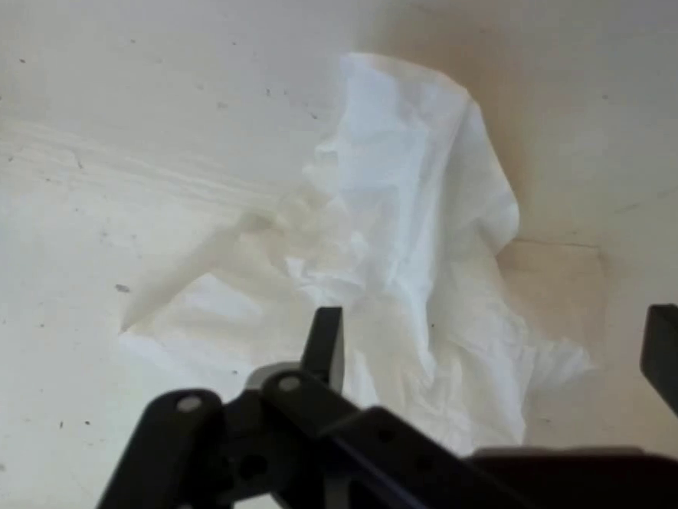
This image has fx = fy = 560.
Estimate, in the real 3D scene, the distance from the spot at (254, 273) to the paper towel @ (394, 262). 6.0 cm
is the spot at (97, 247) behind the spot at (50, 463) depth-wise No
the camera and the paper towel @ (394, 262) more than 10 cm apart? Yes
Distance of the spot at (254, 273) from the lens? 24.5 cm
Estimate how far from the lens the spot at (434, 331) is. 25.5 cm
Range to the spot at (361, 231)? 23.6 cm
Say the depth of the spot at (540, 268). 26.3 cm
